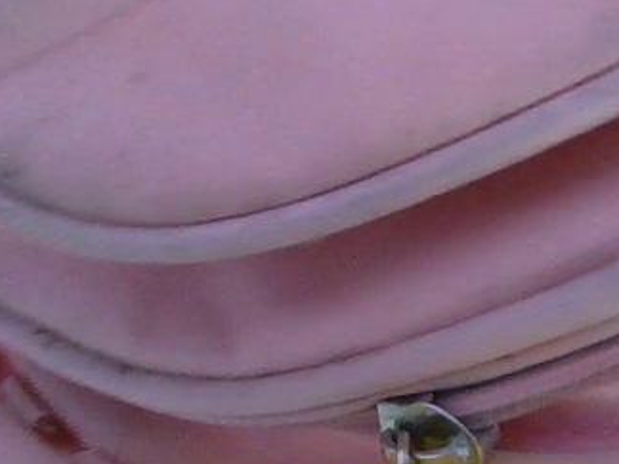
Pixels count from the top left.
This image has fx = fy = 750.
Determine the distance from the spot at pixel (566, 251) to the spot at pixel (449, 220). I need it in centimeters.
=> 1.3 cm.
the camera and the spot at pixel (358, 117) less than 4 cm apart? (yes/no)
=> No.
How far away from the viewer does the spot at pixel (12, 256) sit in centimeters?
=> 9.9 cm.
